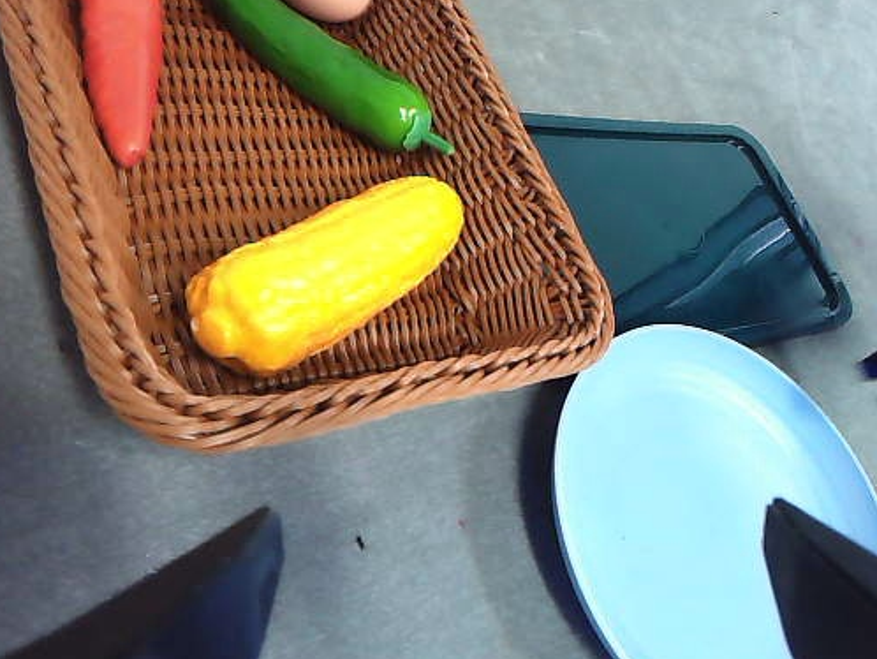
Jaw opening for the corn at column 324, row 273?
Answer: Close to 0.043 metres.
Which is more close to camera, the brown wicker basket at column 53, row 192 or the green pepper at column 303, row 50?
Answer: the brown wicker basket
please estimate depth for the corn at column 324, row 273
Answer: The corn at column 324, row 273 sits about 0.277 metres away.
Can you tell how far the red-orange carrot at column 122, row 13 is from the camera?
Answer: Its depth is about 0.310 metres.
